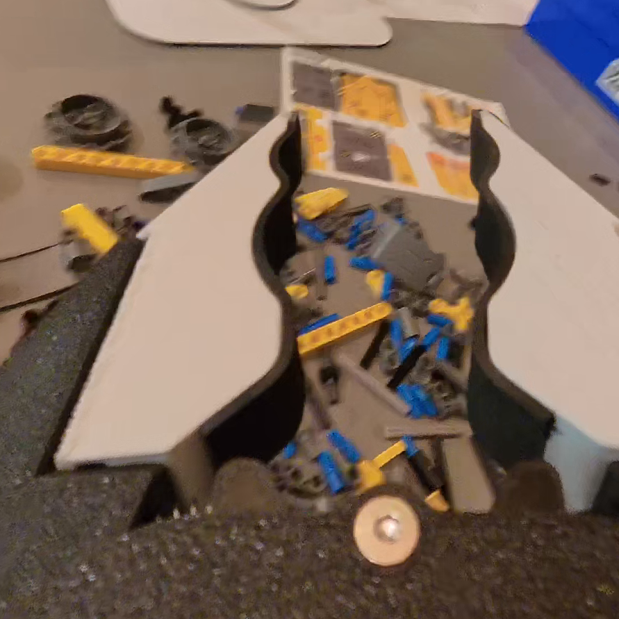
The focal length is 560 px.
[request] Quick one: depth of the spot at pixel (x=267, y=149)? Round it. Spell it out.
[reply] eleven centimetres
[request] Which one's further back, the spot at pixel (x=499, y=281) or the spot at pixel (x=221, y=484)?
[reply] the spot at pixel (x=499, y=281)
[request] Pick the nearer of the spot at pixel (x=271, y=346) and the spot at pixel (x=187, y=104).
[reply] the spot at pixel (x=271, y=346)
[request] How far is the spot at pixel (x=296, y=410) from me, looking through this camera? Round it. Spell it out.
[reply] nine centimetres
[request] Tell me how far into the scene the spot at pixel (x=274, y=343) sits, measured from the camera. Round it. Spell it out.
[reply] eight centimetres
